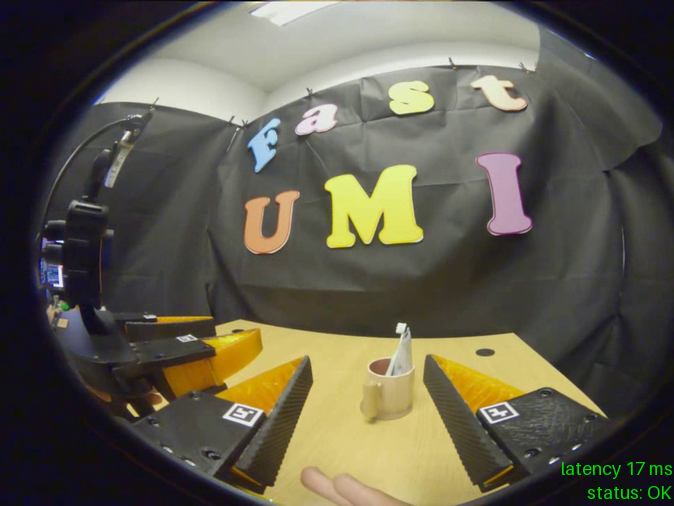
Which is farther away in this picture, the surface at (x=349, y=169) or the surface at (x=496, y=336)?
The farther one is the surface at (x=349, y=169).
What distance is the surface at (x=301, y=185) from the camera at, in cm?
Close to 92.9 centimeters.
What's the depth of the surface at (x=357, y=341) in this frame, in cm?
Approximately 70.7 centimeters.
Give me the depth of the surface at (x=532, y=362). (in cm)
The camera is 32.4 centimeters from the surface at (x=532, y=362).
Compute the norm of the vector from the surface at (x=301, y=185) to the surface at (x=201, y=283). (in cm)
I'd say 83.0 centimeters.
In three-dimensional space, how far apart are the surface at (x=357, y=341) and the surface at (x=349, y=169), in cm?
Somewhere around 72.0 centimeters.
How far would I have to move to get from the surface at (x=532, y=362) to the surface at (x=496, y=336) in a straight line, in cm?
Roughly 21.9 centimeters.
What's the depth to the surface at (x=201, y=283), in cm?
The camera is 110.9 centimeters from the surface at (x=201, y=283).
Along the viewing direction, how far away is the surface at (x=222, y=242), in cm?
Maybe 109.5 centimeters.
